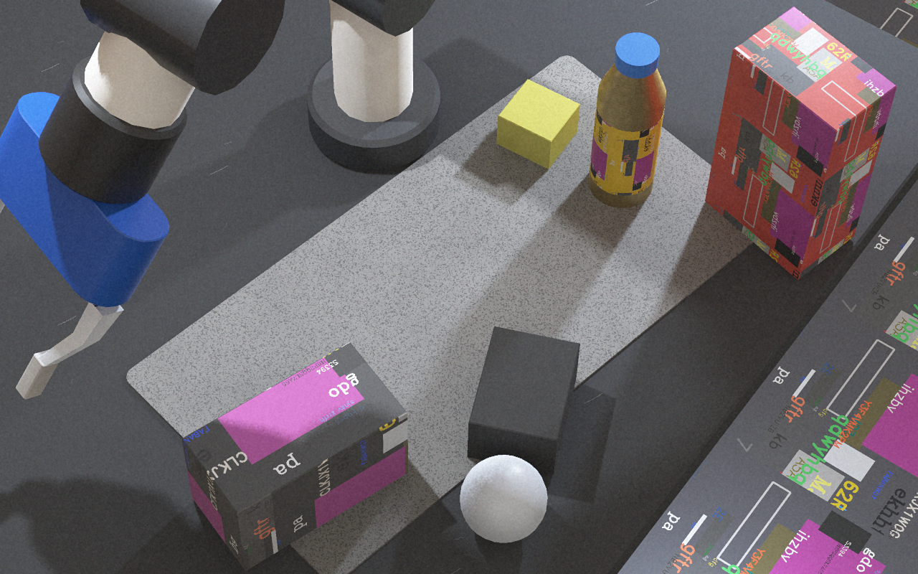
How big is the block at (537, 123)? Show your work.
Actual span: about 5.5 cm
Opposite edges: (505, 107), (570, 140)
Apparent span = sqrt((570 - 505)^2 + (140 - 107)^2) = 73 px
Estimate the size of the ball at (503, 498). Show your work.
Actual span: about 5.6 cm
Opposite edges: (503, 455), (503, 542)
Apparent span = 542 - 455 = 87 px
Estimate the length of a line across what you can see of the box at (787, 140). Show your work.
Actual span: about 10.9 cm
Opposite edges: (719, 121), (873, 165)
Apparent span = sqrt((873 - 719)^2 + (165 - 121)^2) = 160 px
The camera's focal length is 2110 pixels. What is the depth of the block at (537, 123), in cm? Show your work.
Depth = focal length * actual span / apparent span = 2110 * 5.5 / 73 = 159.0 cm
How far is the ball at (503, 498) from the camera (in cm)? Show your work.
Depth = focal length * actual span / apparent span = 2110 * 5.6 / 87 = 135.8 cm
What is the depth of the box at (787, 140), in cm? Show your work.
Depth = focal length * actual span / apparent span = 2110 * 10.9 / 160 = 143.7 cm
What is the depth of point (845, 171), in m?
1.42
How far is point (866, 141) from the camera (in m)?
1.42
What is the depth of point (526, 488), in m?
1.34
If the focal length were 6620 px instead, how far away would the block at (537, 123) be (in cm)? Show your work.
Depth = focal length * actual span / apparent span = 6620 * 5.5 / 73 = 498.8 cm
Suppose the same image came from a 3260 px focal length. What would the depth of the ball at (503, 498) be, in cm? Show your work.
Depth = focal length * actual span / apparent span = 3260 * 5.6 / 87 = 209.8 cm
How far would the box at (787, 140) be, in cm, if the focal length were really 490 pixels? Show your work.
Depth = focal length * actual span / apparent span = 490 * 10.9 / 160 = 33.4 cm
